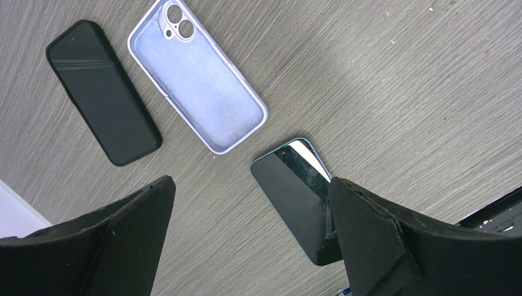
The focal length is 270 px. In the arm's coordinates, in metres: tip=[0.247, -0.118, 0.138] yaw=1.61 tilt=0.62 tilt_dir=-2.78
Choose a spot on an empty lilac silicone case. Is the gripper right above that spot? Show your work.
Empty lilac silicone case: pixel (197, 74)
Going straight down, the gripper lands at: (285, 132)
Error right in the image ~ -0.089 m
Error up in the image ~ 0.057 m
Image right, in the arm's axes = (cos(yaw), sin(yaw)) = (cos(1.61), sin(1.61)) = (-0.039, 0.999)
Image up, in the arm's axes = (-sin(yaw), cos(yaw)) = (-0.999, -0.039)
Move = error right * image right + error up * image up = -0.089 * (-0.039, 0.999) + 0.057 * (-0.999, -0.039) = (-0.053, -0.091) m
Goal = tip + move = (0.247, -0.118) + (-0.053, -0.091) = (0.194, -0.209) m
Distance to move = sqrt((-0.053)**2 + (-0.091)**2) = 0.105 m
Lined up (within 0.02 m)? 0.105 >= 0.02, so no
